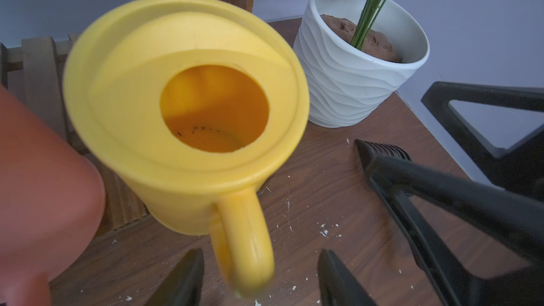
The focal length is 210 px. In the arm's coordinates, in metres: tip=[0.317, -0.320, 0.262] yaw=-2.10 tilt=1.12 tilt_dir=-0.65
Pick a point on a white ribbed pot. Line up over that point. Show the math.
White ribbed pot: pixel (351, 80)
Spot straight below the gripper: (258, 244)
Error right in the picture ≈ 0.160 m
Error up in the picture ≈ 0.220 m
Picture right, in the arm's axes = (cos(yaw), sin(yaw)) = (cos(-2.10), sin(-2.10)) = (-0.505, -0.863)
Picture up, in the arm's axes = (-sin(yaw), cos(yaw)) = (0.863, -0.505)
Move = error right · picture right + error up · picture up = 0.160 · (-0.505, -0.863) + 0.220 · (0.863, -0.505) = (0.109, -0.249) m
New position = tip + move = (0.317, -0.320) + (0.109, -0.249) = (0.426, -0.569) m
Distance to move = √(0.109² + (-0.249)²) = 0.272 m
Already lined up (within 0.02 m)? 0.272 ≥ 0.02, so no
